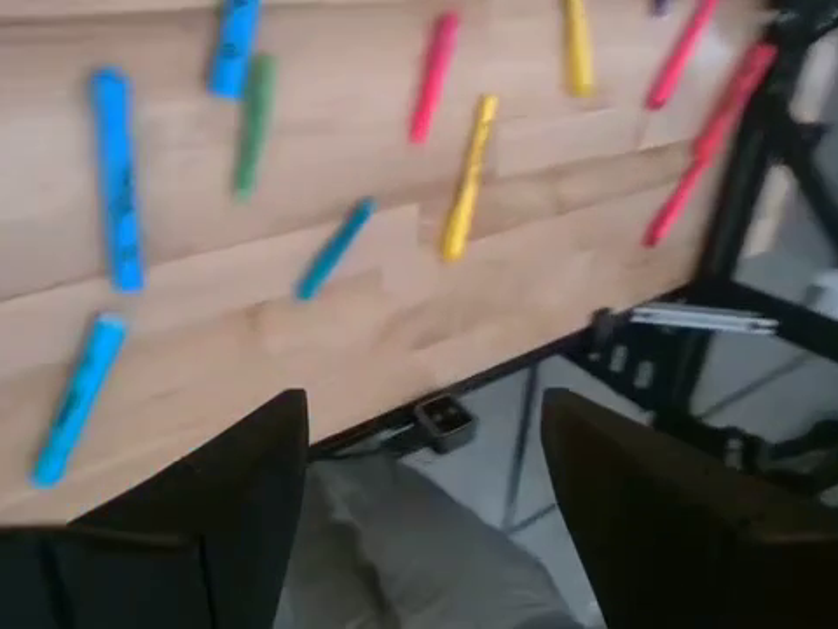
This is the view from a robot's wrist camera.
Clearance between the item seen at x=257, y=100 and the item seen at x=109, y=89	0.061 meters
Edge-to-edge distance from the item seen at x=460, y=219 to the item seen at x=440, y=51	0.046 meters
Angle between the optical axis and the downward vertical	46°
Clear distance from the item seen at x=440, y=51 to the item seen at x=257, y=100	0.107 meters
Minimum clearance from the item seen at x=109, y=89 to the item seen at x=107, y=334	0.016 meters
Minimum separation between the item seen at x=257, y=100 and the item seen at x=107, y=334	0.105 meters
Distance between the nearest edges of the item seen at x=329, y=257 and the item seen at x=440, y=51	0.051 meters
